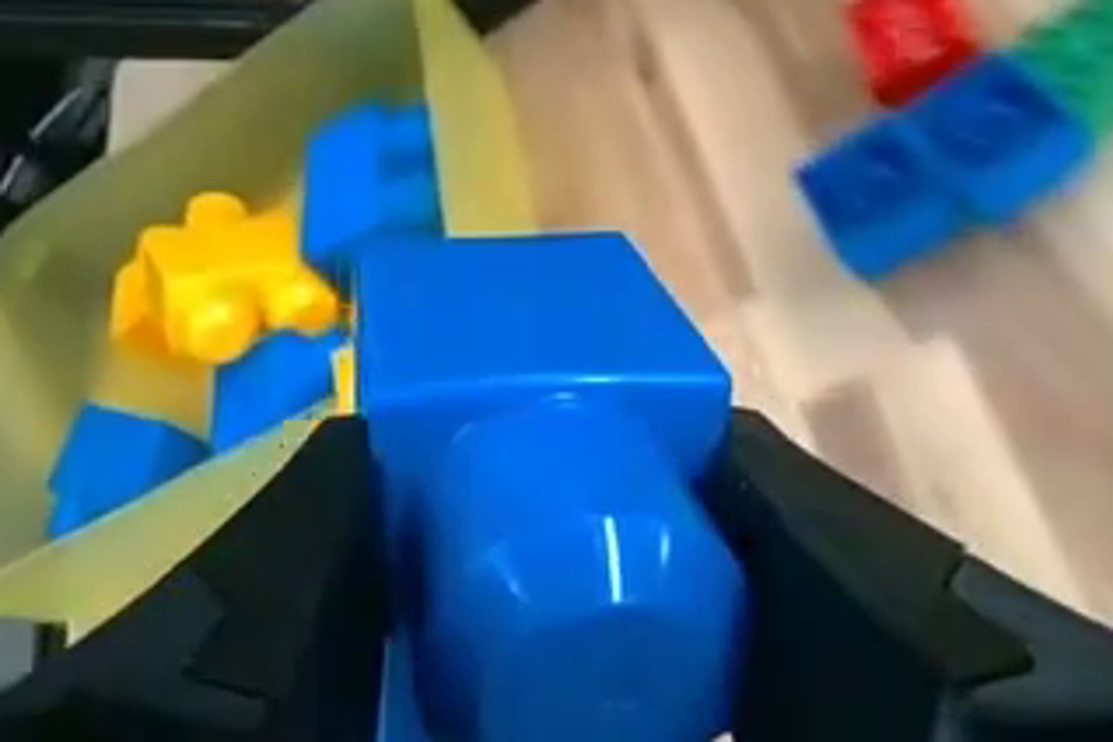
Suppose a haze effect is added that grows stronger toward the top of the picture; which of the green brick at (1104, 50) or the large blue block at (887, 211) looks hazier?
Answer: The green brick
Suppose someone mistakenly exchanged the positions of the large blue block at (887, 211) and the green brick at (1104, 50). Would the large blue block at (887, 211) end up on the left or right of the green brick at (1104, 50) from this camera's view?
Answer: Right
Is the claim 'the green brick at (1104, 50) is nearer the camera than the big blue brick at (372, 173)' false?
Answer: No
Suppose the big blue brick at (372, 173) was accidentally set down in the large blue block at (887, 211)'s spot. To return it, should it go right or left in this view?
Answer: Left
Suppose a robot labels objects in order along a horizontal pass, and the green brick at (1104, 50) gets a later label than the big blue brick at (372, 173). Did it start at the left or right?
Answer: Left
